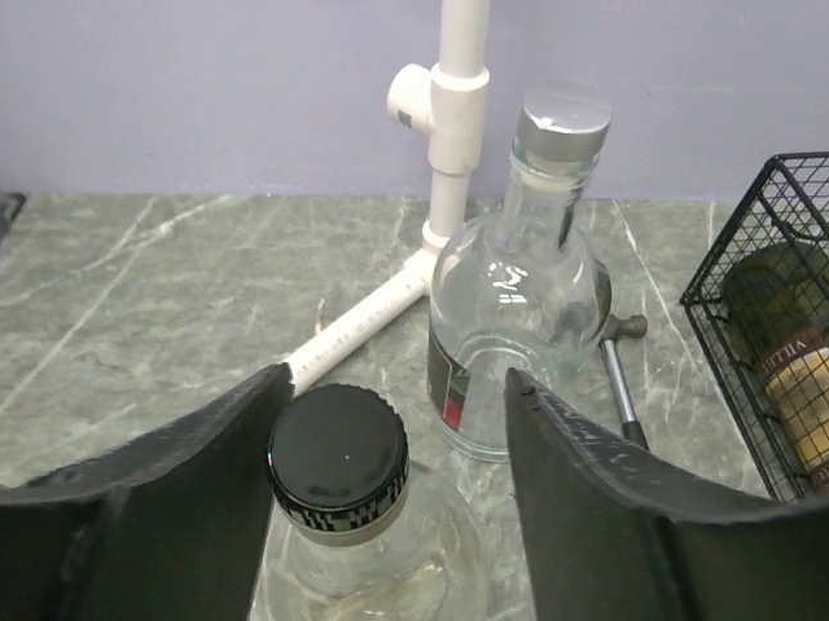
If you tore the picture into two strips with a vertical tear separating the dark bottle at (824, 365) from the hammer at (630, 326), which strip would the hammer at (630, 326) be on, the left or right strip? Left.
Would pushing the hammer at (630, 326) to the right, as seen from the camera, move it toward the dark bottle at (824, 365)? Yes.
